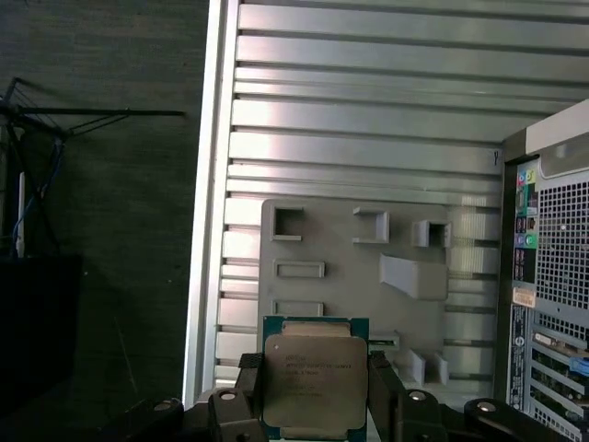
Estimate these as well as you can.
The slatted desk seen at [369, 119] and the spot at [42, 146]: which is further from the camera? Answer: The spot at [42, 146].
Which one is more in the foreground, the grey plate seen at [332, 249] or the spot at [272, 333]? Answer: The spot at [272, 333].
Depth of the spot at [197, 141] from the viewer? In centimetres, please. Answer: About 130.4cm.
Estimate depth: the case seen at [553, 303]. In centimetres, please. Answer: About 34.7cm.
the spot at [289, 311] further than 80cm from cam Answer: No.
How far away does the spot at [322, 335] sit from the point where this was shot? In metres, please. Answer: About 0.152m.
